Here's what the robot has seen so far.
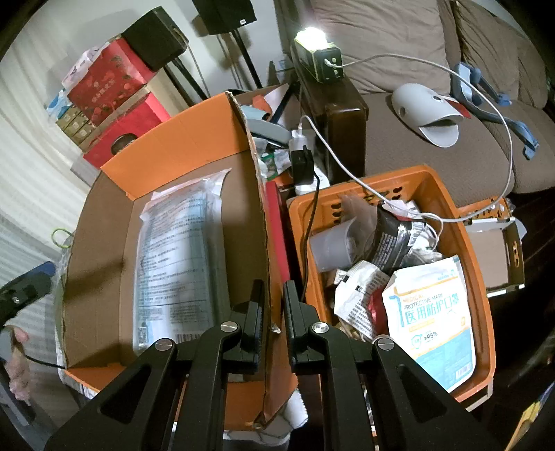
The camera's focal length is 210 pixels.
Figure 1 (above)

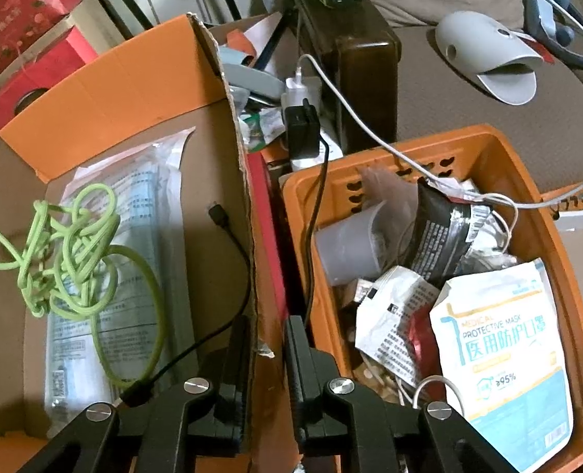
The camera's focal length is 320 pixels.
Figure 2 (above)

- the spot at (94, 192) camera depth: 9.2 inches
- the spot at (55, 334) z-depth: 7.1 inches
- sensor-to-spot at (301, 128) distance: 15.3 inches
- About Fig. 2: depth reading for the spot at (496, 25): 15.7 inches
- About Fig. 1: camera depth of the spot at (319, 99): 13.1 inches
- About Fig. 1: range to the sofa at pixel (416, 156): 15.8 inches
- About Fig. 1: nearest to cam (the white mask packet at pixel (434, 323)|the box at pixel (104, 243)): the white mask packet
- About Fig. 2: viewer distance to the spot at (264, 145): 19.4 inches
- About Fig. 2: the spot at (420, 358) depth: 8.1 inches
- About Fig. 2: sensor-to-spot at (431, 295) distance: 9.2 inches
